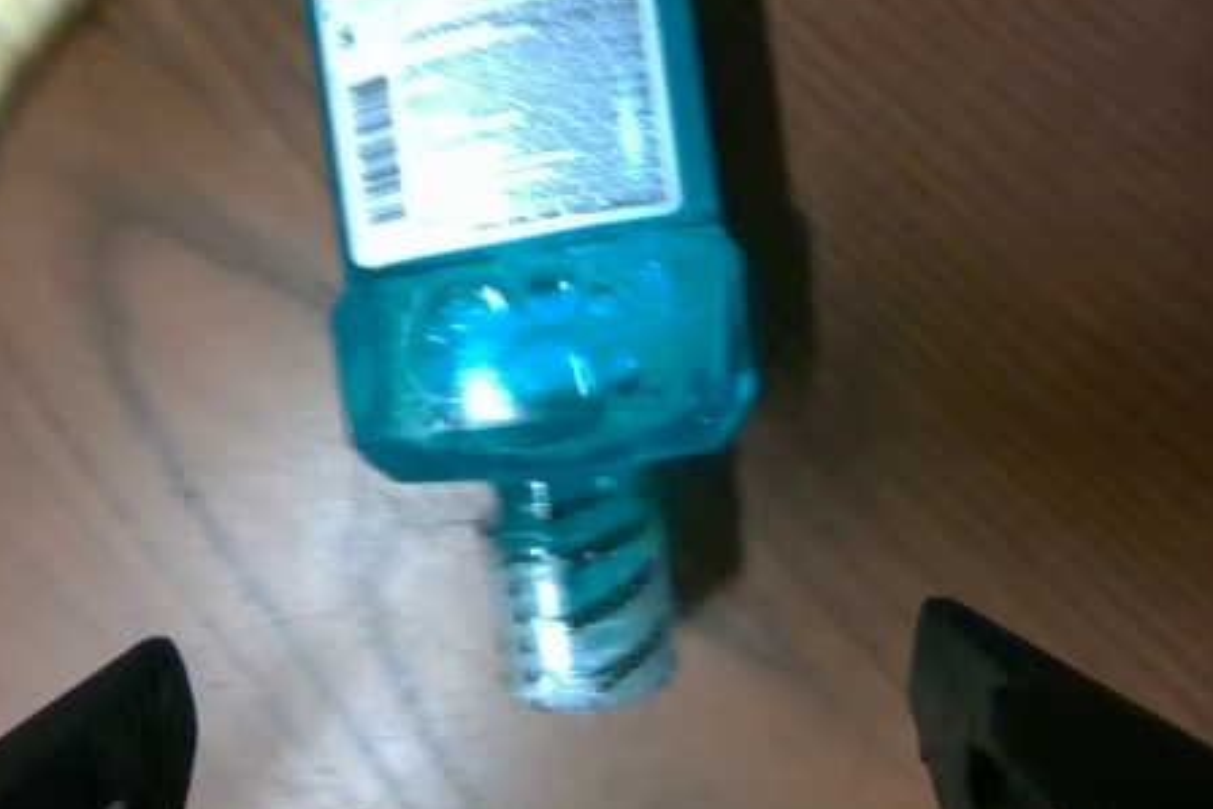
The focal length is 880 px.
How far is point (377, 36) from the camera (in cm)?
13.4
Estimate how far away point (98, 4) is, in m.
0.20
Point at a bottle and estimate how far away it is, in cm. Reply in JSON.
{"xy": [545, 363], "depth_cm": 13.2}
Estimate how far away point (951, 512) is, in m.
0.16
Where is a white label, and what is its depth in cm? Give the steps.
Pixel: (486, 4)
Opposite edges: (328, 93), (661, 46)
Span in the image = √((661 − 328)² + (93 − 46)²) = 336 px
Actual span ≈ 5.2 cm
Distance from the camera = focal length × actual span / span in the image = 880 × 5.2 / 336 = 13.6 cm
